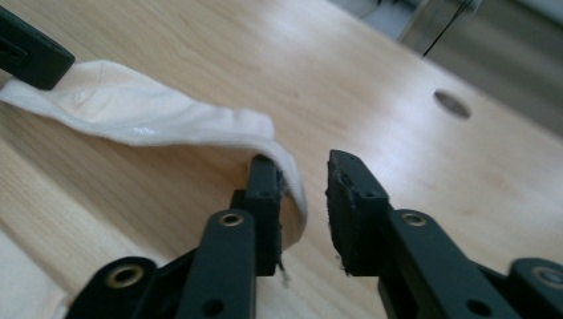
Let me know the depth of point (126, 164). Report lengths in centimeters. 15.6 centimeters
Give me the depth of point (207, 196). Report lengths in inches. 6.3 inches
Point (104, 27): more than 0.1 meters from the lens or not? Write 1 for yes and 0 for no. 1
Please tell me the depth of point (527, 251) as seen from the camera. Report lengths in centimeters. 21.5 centimeters
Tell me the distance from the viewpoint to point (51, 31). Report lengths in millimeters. 202 millimeters
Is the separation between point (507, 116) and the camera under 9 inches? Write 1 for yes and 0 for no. 0
